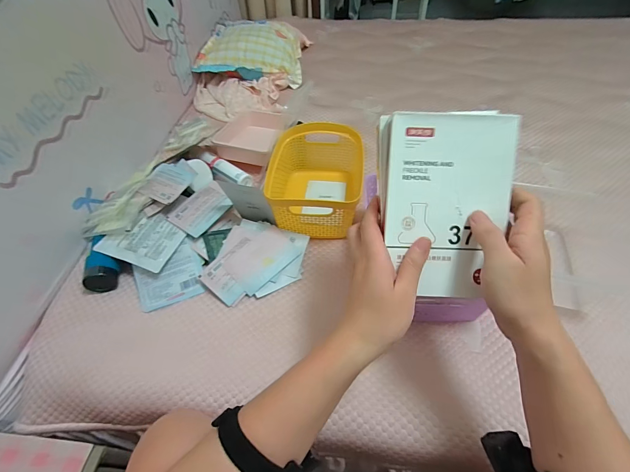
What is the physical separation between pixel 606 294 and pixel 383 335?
0.450 meters

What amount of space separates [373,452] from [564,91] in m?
1.076

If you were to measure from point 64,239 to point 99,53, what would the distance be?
36.6cm

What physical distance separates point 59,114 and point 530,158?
94.3cm

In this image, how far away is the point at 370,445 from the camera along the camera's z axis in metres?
0.408

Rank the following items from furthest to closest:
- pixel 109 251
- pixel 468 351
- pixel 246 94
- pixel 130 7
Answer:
pixel 246 94 → pixel 130 7 → pixel 109 251 → pixel 468 351

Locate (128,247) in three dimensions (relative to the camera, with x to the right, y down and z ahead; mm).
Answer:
(-319, 19, 541)

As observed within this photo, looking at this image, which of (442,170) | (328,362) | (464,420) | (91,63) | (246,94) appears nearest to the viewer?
(328,362)

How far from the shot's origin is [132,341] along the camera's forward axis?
48.6 centimetres

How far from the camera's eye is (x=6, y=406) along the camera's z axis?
48.7 centimetres

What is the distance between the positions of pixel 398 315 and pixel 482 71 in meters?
1.047

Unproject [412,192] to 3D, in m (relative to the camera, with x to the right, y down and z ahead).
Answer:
(0.101, -0.046, 0.329)

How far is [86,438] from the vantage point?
0.475m

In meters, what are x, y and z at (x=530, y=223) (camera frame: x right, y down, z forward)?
(0.205, -0.012, 0.301)

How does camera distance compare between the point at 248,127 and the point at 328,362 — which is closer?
the point at 328,362

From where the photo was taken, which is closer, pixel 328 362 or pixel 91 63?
pixel 328 362

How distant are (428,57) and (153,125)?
935 mm

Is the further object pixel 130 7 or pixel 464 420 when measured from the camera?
pixel 130 7

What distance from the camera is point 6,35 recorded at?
459 millimetres

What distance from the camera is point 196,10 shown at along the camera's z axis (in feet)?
3.164

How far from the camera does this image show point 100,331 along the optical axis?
0.501m

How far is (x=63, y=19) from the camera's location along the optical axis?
54.6 cm

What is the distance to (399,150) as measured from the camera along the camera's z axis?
12.63 inches
